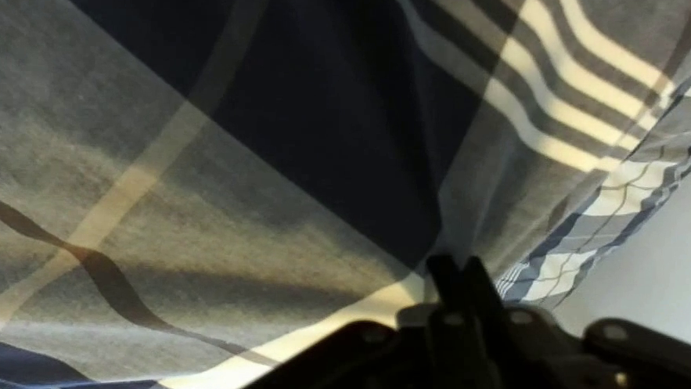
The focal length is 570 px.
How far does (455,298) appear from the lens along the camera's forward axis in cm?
13.8

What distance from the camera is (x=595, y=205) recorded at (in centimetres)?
109.2

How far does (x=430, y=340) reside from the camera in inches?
4.64

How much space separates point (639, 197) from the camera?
1134 mm

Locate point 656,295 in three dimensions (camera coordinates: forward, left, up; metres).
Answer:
(1.394, -0.768, -0.249)

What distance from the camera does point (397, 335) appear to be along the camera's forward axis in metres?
0.122

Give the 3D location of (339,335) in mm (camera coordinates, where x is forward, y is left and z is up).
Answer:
(119, 1, -29)

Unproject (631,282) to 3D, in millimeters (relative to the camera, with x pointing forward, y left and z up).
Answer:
(1430, -721, -222)

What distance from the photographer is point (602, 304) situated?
1.494 meters

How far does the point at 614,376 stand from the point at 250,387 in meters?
0.064

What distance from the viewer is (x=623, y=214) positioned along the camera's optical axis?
1165mm

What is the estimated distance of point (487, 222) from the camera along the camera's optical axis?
16.0 cm

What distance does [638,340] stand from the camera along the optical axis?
11.5cm
